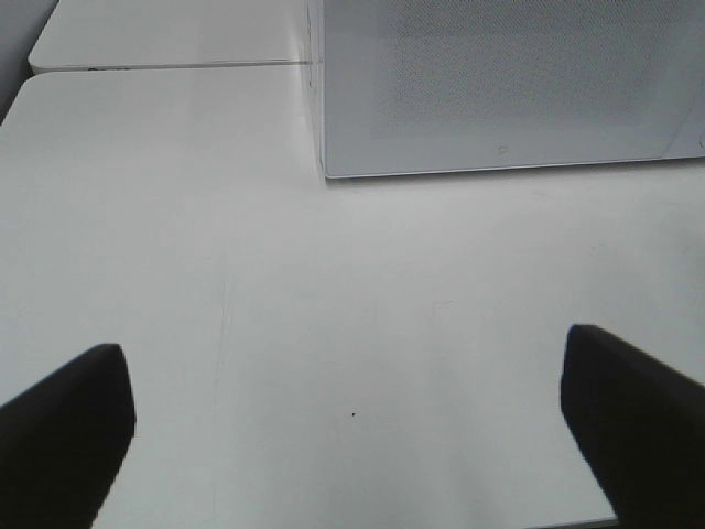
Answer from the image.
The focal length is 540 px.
Seen from the wrist camera, the microwave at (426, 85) is offset from the fingertips by 7.1 centimetres right.
Counting only the direction the gripper points, the microwave is ahead of the jaw tips by 37.9 centimetres.
The TCP, moving up or down in the tool frame to center on the microwave, needs to go 3.1 centimetres up.
